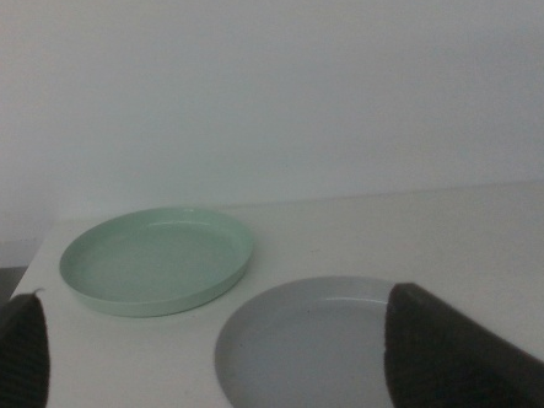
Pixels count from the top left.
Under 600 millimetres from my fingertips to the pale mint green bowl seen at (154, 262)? yes
